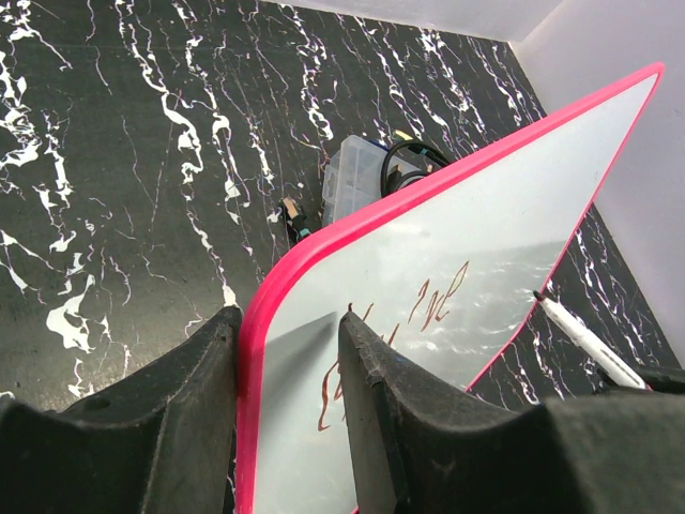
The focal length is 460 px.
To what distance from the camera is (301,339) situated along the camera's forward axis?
5.57 inches

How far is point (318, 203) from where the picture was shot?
48.6 cm

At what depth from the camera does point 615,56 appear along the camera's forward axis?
2.711ft

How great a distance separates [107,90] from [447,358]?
0.362 m

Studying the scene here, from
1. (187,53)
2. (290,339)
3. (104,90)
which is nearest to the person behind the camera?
(290,339)

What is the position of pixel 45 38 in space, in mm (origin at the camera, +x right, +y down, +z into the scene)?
(-260, -192, 379)

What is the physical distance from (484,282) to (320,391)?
0.145m

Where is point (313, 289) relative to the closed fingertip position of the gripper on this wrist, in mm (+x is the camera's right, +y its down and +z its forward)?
(9, -10, -17)

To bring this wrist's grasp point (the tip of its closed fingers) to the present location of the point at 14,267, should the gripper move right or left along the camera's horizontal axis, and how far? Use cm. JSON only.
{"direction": "left", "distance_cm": 21.3}

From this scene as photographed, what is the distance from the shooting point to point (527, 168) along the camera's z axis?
0.230 metres

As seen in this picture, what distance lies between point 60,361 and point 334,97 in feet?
1.377

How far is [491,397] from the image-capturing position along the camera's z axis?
52.2 cm

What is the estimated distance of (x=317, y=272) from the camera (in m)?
0.128

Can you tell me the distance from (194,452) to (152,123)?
1.296ft

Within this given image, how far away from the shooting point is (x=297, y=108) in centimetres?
52.2

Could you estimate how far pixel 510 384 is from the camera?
546 millimetres

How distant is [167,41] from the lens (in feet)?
1.488

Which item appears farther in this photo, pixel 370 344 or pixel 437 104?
pixel 437 104

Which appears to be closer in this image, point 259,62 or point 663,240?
point 259,62

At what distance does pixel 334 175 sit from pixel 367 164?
3.6 cm

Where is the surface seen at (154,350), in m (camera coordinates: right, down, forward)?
(-0.142, 0.071, 0.336)

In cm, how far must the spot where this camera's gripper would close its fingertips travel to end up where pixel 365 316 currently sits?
3.4

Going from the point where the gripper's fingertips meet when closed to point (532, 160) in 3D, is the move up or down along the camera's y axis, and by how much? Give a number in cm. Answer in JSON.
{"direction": "up", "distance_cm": 6.5}

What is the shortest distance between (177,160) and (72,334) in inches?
7.09

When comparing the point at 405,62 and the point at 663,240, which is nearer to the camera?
the point at 405,62

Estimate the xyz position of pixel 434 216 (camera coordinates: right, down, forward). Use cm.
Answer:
(3.3, -1.4, 17.2)

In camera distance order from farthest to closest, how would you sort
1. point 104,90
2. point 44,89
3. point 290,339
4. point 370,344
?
point 104,90 > point 44,89 > point 290,339 > point 370,344
